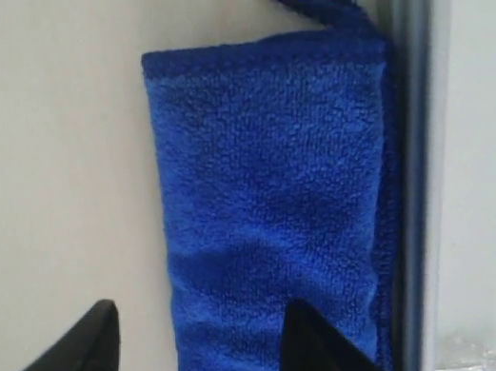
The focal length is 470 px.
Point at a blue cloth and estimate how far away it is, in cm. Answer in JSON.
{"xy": [275, 127], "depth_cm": 12.4}
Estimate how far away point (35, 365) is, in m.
0.084
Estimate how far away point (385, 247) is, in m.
0.150
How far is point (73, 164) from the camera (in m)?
0.162
